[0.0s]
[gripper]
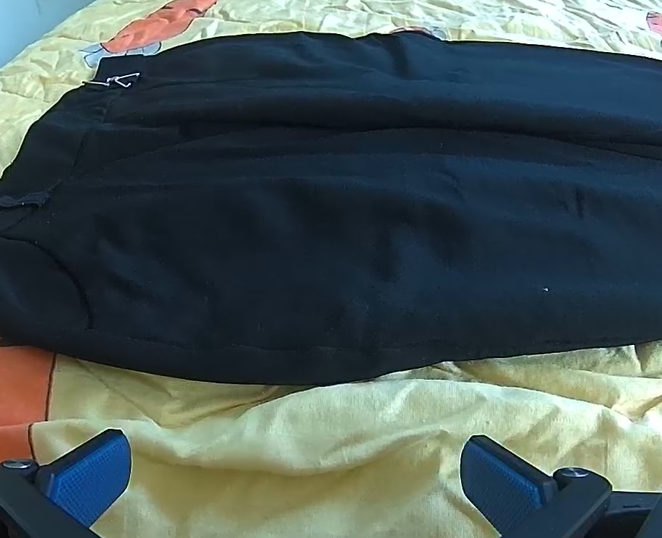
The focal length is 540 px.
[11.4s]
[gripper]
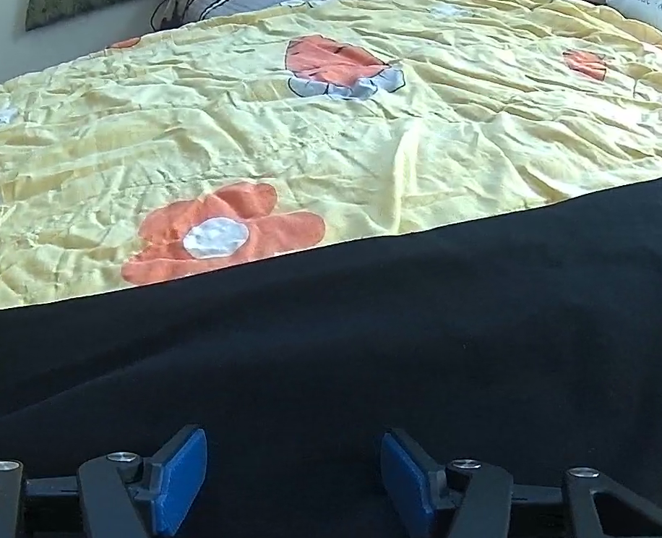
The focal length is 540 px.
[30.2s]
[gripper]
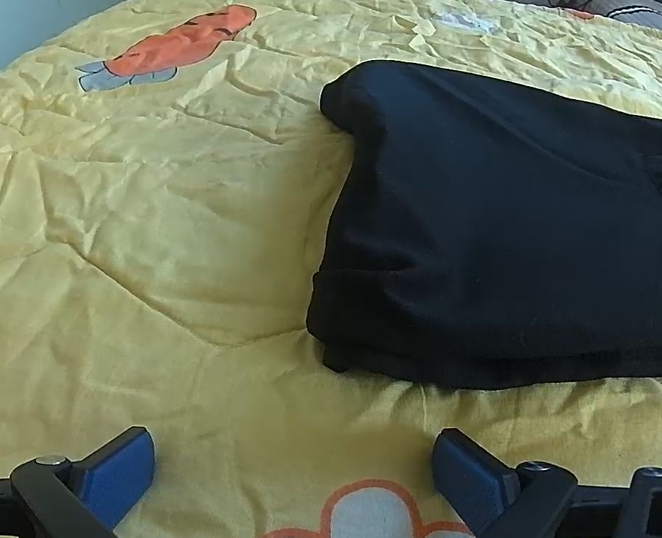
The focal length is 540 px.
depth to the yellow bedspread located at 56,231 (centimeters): 22.7
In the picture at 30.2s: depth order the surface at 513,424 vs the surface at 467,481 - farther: surface at 513,424
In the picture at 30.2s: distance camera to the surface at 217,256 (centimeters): 21.3
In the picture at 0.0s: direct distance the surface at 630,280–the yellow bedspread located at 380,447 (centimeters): 13.8
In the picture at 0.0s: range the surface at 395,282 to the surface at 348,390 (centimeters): 5.7
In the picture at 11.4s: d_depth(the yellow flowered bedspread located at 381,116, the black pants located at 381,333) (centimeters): 17.3
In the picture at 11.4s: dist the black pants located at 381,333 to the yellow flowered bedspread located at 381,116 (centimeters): 21.8
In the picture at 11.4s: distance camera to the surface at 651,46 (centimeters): 52.0
